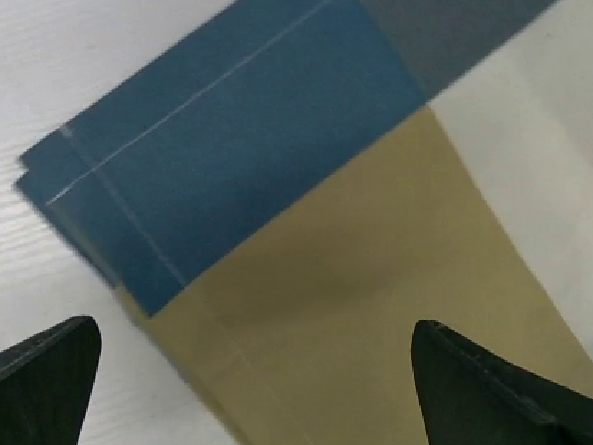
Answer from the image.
fingertips to the placemat at (398, 243) under 20 centimetres?
1: Yes
2: No
1
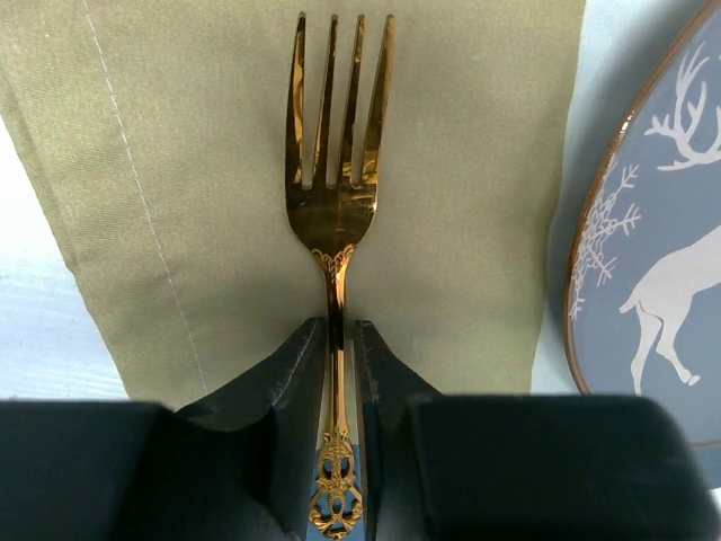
fingertips to the checked placemat at (170, 169) under 10 centimetres?
1: No
2: Yes
2
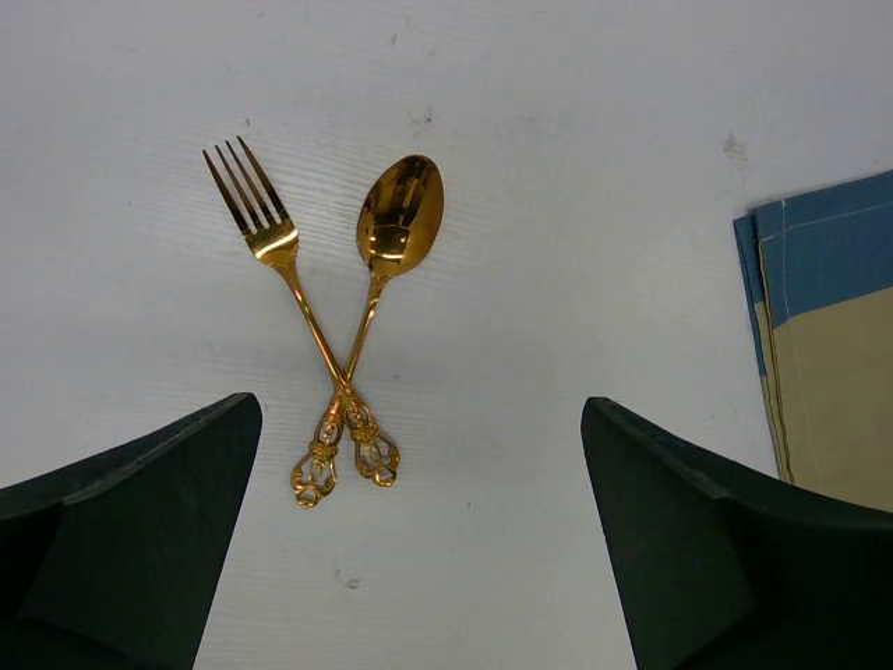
fingertips to the gold fork at (286, 264) under 7 centimetres?
1: No
2: Yes
1
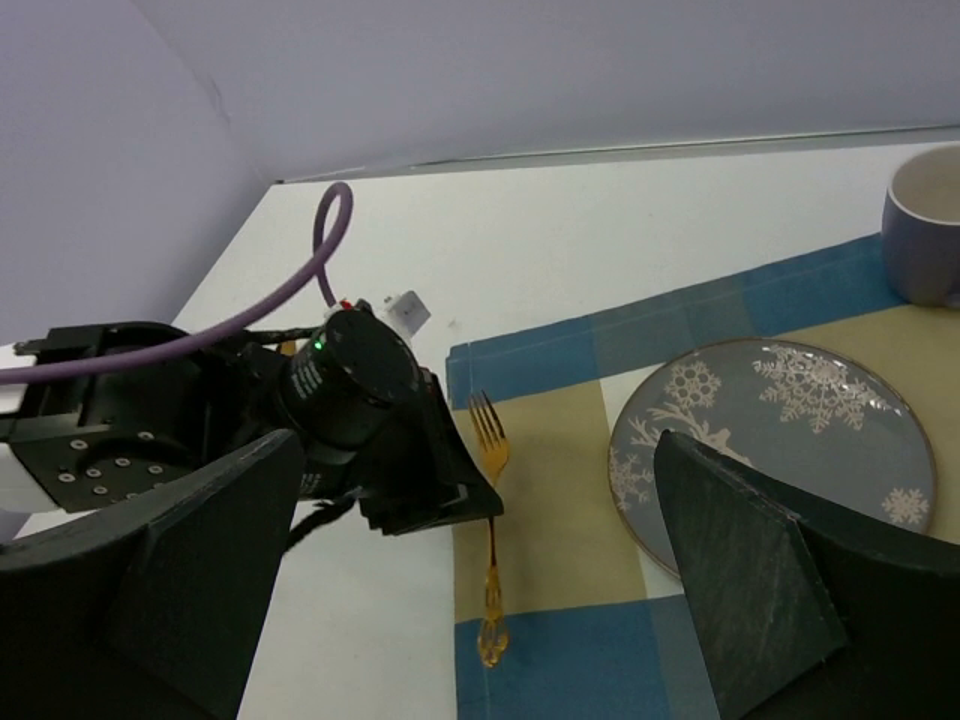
fingertips to the fork at (491, 576) under 15 centimetres?
1: Yes
2: No
2
